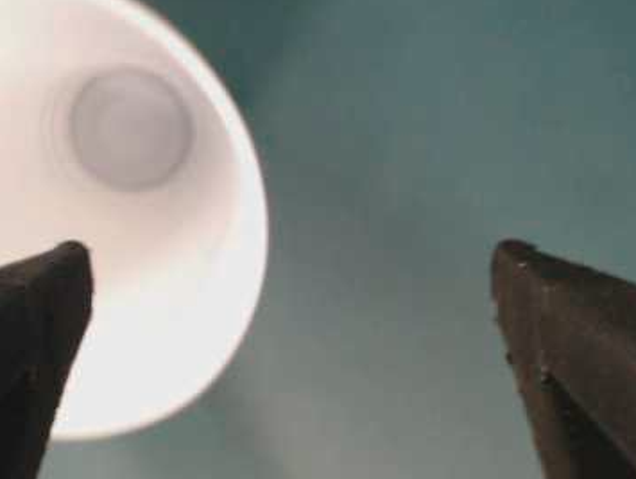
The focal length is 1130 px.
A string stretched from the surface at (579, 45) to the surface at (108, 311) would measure 12.1 centimetres.
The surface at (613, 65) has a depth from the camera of 25.3 centimetres.
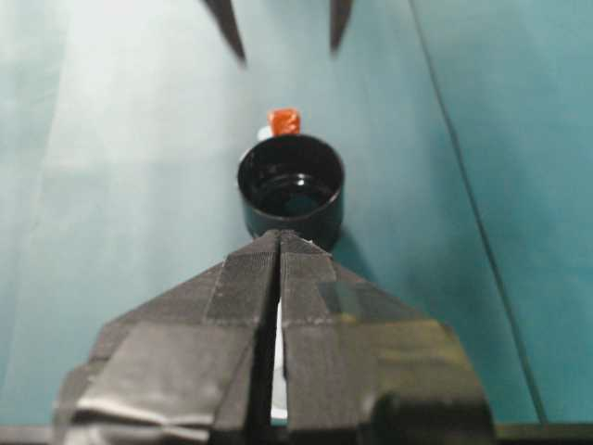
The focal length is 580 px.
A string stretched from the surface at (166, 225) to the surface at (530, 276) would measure 26.9 centimetres.
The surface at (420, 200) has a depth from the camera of 44.5 centimetres.
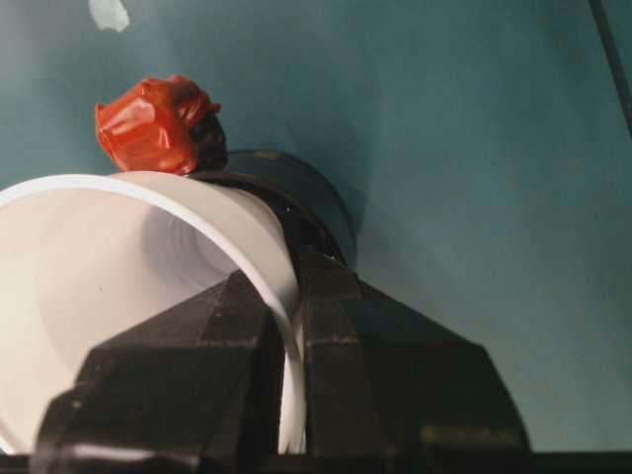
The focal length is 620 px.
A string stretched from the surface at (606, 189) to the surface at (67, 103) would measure 19.8 centimetres.
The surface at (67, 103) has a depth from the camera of 22.4 centimetres.
